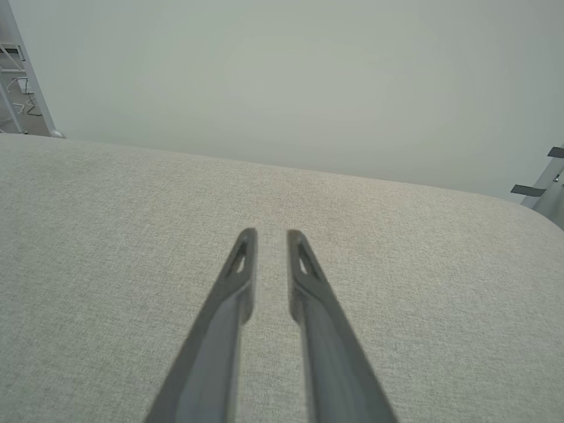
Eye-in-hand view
Point (520,111) is at a depth of 54.4 cm.
Point (184,64) is at a depth of 58.8 cm.
Point (93,249) is at a depth of 27.0 cm.
Point (124,110) is at a depth of 67.7 cm.
Point (48,368) is at a depth of 19.0 cm.
Point (481,297) is at a depth of 28.4 cm.
The Euclidean distance from point (124,110) to point (520,111) measures 83.6 cm.
